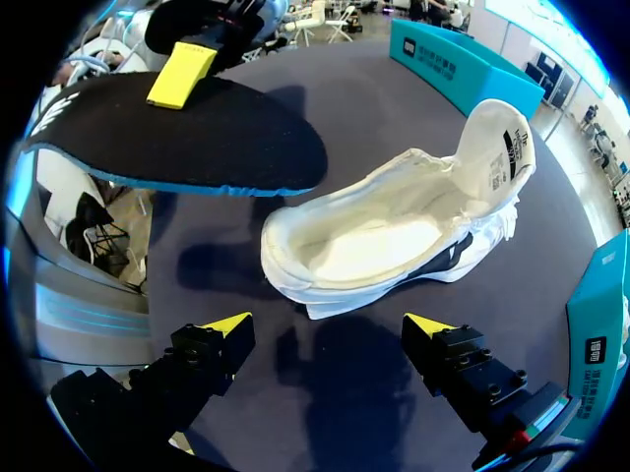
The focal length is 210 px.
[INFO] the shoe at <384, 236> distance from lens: 8 inches
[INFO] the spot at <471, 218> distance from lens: 4 inches
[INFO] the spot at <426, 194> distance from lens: 7 inches
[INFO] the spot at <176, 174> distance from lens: 2 inches
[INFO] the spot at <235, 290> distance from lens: 9 inches
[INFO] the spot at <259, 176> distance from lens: 3 inches
